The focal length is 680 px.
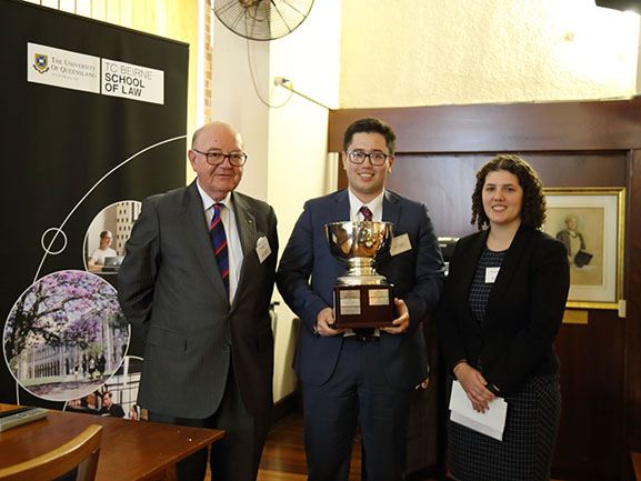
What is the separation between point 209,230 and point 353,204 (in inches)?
20.8

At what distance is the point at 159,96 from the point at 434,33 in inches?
97.0

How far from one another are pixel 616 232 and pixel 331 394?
265cm

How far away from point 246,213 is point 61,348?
1054mm

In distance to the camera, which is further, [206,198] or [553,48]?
[553,48]

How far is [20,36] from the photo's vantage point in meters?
2.64

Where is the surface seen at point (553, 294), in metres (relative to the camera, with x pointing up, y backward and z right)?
(-0.18, -2.26, 0.78)

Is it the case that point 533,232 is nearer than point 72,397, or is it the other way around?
point 533,232

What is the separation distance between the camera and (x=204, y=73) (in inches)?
235

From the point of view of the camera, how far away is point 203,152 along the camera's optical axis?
2.31 m

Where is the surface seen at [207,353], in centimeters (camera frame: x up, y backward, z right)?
(-37, -223, -37)

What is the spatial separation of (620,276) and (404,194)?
1.49 m

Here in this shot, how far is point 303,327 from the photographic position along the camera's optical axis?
2.45 meters

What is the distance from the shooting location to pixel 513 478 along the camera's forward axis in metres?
2.27

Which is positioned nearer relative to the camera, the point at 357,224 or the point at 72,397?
the point at 357,224

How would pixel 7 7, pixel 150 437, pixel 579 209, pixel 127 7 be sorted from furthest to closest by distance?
pixel 127 7
pixel 579 209
pixel 7 7
pixel 150 437

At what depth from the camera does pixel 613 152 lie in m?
4.21

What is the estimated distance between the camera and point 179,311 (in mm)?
2254

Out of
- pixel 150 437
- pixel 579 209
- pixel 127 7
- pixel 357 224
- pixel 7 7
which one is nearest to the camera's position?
pixel 150 437

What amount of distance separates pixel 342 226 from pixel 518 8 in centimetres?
316

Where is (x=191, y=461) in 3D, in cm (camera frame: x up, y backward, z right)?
(-74, -228, -43)

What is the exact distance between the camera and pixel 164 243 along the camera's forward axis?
2300mm

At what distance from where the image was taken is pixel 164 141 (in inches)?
126
